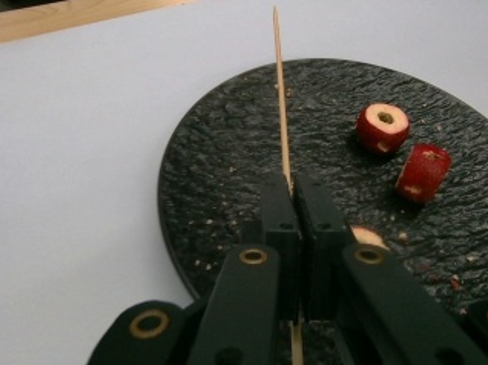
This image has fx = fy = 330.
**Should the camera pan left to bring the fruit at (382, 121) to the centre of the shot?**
No.

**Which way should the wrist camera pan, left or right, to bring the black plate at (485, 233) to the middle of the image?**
Right.

